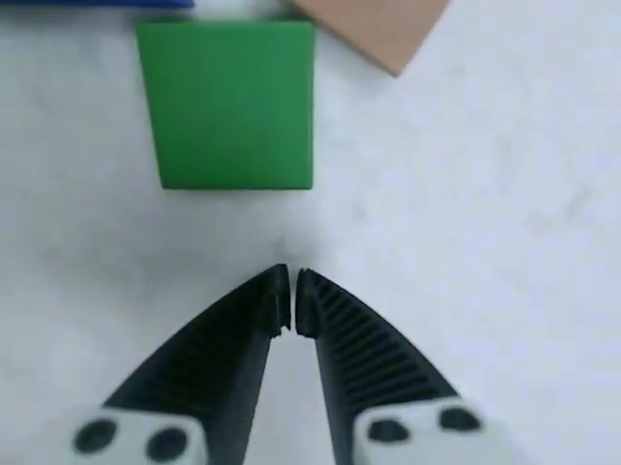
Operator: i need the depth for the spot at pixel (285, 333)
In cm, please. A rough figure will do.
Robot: 13 cm
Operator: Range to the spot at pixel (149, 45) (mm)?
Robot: 90 mm
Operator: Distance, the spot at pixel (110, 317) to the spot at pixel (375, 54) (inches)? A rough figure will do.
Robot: 4 in
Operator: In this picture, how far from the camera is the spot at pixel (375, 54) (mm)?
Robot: 95 mm
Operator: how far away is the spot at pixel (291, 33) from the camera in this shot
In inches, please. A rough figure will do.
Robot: 3 in
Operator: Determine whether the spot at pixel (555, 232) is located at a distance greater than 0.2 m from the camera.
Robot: No
